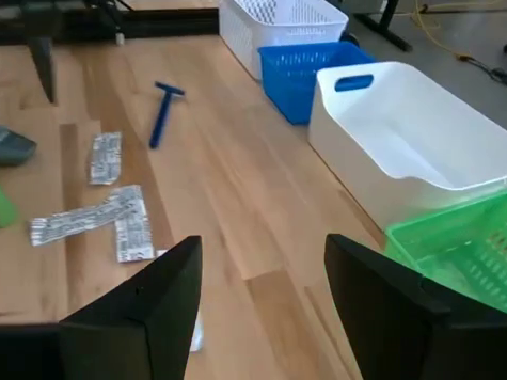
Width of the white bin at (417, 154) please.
18 centimetres
